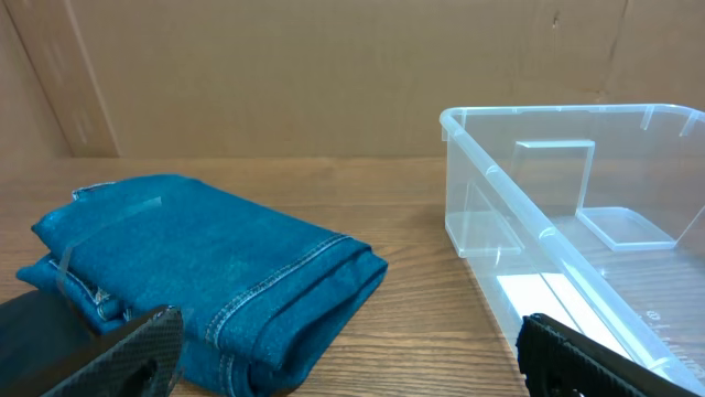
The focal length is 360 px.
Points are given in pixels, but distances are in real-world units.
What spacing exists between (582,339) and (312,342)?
0.22m

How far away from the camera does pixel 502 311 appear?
0.29 meters

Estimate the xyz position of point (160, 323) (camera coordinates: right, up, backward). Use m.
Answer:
(-0.046, -0.030, -0.085)

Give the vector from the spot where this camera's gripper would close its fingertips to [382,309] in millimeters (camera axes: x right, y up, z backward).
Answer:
(26, -65, -227)

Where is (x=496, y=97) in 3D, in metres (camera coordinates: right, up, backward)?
(0.229, 0.164, -0.575)

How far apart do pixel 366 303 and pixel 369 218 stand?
14.2 cm

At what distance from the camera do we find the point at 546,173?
415 millimetres

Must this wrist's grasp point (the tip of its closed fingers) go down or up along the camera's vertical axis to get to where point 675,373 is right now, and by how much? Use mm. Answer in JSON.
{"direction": "down", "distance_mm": 24}

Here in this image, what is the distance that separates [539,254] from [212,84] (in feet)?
1.78

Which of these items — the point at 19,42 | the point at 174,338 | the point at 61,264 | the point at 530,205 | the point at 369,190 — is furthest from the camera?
the point at 19,42

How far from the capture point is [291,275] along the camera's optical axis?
27.9 centimetres

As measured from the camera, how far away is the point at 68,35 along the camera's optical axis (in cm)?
53.7

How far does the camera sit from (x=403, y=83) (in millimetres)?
566

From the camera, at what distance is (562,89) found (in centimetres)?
56.9

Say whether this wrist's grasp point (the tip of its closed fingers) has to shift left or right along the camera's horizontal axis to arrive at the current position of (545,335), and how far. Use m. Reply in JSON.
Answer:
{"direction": "right", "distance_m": 0.046}

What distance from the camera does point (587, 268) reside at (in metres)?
0.17

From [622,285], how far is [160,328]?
0.40 metres

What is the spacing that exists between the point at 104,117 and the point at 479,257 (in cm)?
63.3

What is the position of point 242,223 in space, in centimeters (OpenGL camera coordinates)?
(-11.0, -2.3, -35.4)

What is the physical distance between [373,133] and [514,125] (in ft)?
0.84

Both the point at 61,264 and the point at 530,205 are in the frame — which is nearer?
the point at 530,205

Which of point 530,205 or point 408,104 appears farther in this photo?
point 408,104

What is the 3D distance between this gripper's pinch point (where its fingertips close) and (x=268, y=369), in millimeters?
154

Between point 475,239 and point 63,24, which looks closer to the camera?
point 475,239

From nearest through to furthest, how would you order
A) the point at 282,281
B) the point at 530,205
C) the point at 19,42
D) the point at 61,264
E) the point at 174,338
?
the point at 174,338 < the point at 530,205 < the point at 282,281 < the point at 61,264 < the point at 19,42

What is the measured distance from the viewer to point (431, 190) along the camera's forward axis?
20.33 inches

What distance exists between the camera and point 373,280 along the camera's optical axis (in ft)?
1.11
